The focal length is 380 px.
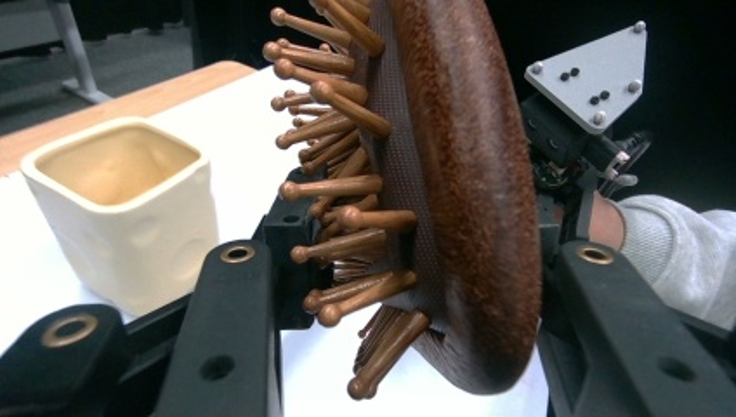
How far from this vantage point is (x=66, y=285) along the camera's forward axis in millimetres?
280

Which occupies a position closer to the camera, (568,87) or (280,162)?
(568,87)

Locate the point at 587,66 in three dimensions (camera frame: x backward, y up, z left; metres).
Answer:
(-0.215, 0.082, -0.126)

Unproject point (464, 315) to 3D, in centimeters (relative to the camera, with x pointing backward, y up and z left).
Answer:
(-6.5, -1.8, -1.7)

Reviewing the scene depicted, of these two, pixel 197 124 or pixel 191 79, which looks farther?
pixel 191 79

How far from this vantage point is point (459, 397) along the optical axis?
0.269 metres

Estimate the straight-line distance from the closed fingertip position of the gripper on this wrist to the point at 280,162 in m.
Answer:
0.352

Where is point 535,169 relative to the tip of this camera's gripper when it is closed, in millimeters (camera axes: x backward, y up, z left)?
(-128, 27, -97)

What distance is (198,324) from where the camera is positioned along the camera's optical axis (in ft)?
0.195

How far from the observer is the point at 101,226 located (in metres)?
0.202

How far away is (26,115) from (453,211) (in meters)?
1.995

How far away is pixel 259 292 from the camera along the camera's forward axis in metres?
0.067

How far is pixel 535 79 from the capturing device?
0.215 meters

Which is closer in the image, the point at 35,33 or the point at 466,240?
the point at 466,240

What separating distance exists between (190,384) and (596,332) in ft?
0.202

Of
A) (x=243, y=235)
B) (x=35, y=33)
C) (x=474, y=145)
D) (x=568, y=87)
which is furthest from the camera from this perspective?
(x=35, y=33)

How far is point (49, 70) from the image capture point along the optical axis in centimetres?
174.9

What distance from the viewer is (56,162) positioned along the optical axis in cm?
23.0

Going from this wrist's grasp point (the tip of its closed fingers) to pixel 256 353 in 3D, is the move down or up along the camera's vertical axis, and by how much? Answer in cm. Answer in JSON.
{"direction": "down", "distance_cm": 1.9}

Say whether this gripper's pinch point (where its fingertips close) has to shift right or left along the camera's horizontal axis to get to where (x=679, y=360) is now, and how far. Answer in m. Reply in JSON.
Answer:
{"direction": "right", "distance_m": 0.034}

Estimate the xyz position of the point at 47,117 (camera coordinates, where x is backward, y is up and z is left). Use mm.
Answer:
(-1482, 363, 1271)

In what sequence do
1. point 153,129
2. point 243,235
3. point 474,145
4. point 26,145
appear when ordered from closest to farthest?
point 474,145 → point 153,129 → point 243,235 → point 26,145

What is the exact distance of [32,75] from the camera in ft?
5.546

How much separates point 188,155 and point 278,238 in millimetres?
201

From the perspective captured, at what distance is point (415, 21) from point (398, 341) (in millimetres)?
63
